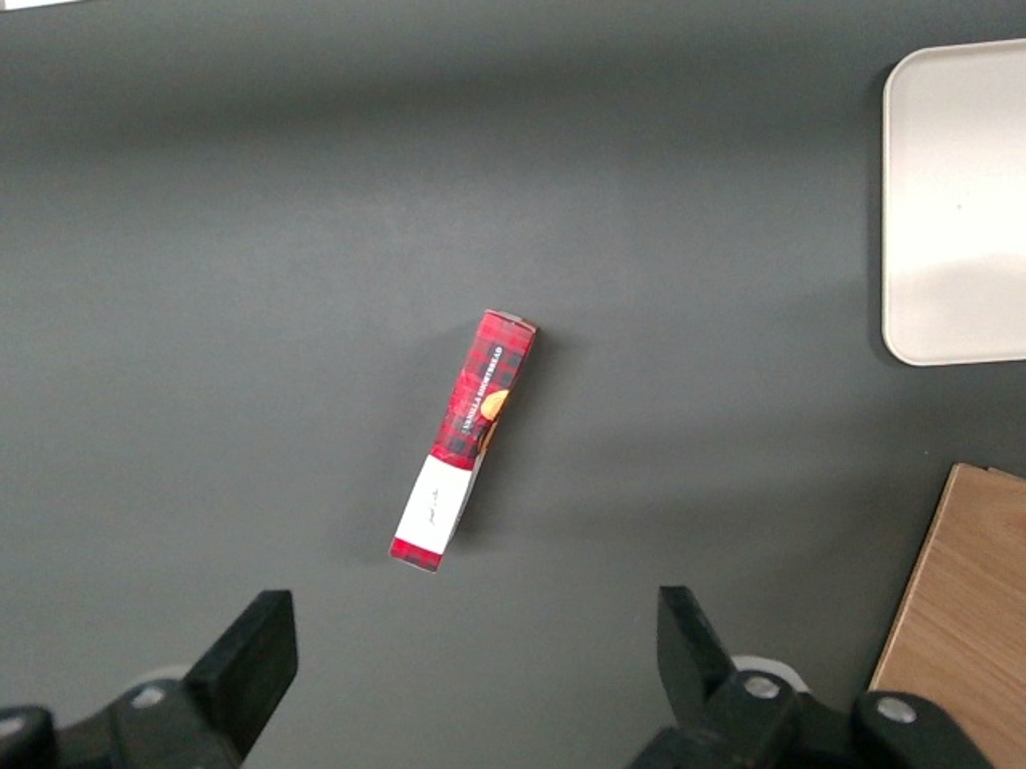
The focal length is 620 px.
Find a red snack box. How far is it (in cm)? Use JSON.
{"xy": [504, 337], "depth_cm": 47.1}
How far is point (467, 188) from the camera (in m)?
0.531
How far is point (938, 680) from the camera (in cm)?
51.4
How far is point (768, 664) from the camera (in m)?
0.599
